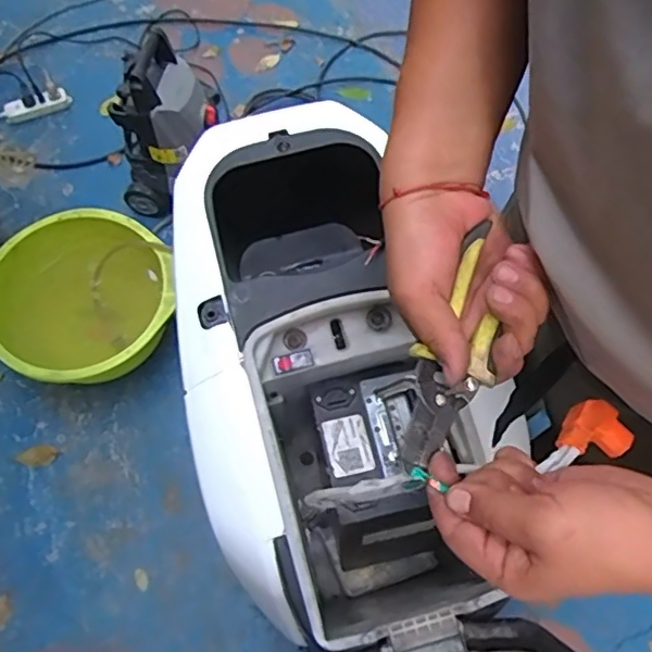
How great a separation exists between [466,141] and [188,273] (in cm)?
44.1

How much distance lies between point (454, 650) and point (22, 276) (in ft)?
3.64

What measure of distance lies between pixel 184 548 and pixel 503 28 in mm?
1128

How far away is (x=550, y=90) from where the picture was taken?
1.058ft

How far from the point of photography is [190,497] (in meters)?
1.28

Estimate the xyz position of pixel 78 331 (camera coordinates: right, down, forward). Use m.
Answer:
(-0.528, 0.013, 1.339)

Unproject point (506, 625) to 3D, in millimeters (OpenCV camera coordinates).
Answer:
(184, 304, 622)

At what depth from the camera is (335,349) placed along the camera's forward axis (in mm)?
704

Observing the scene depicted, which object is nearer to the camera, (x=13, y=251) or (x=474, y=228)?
(x=474, y=228)

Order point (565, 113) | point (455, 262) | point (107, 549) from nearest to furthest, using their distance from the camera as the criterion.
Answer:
point (565, 113) → point (455, 262) → point (107, 549)

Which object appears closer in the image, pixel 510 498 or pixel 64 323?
pixel 510 498

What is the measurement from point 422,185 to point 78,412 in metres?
1.13

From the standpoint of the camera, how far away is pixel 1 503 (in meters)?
1.22

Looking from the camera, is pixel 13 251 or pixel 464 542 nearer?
pixel 464 542

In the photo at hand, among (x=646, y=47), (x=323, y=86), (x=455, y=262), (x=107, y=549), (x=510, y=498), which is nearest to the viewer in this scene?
(x=646, y=47)

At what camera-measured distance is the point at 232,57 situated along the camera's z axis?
174.5 cm

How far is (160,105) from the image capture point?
1.28m

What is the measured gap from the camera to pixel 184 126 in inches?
53.54

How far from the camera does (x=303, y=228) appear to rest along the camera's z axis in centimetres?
89.4

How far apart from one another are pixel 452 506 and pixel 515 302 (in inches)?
5.30

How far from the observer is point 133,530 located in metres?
1.24

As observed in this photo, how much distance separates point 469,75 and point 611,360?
0.20 m

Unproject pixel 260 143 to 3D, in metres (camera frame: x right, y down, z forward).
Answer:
(-0.080, -0.221, 0.770)
